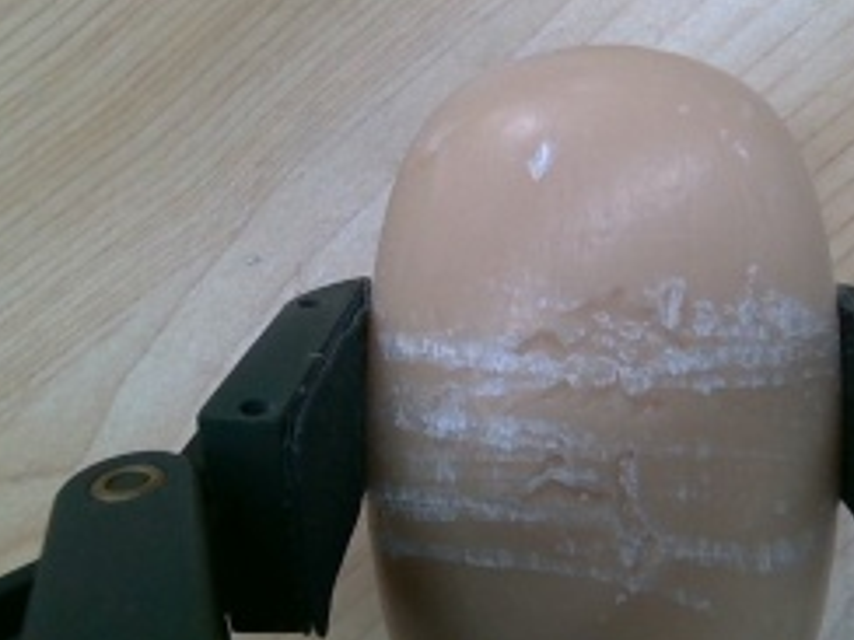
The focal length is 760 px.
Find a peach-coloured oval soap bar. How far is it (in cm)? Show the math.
Location: (603, 361)
Endpoints: (372, 396), (838, 396)
Size in the image = 838 - 372 = 466 px
True size ≈ 5.0 cm
Depth = focal length * true size / size in the image = 760 * 5.0 / 466 = 8.2 cm
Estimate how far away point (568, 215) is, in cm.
7.6
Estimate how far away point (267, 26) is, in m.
0.142
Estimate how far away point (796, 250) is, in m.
0.080
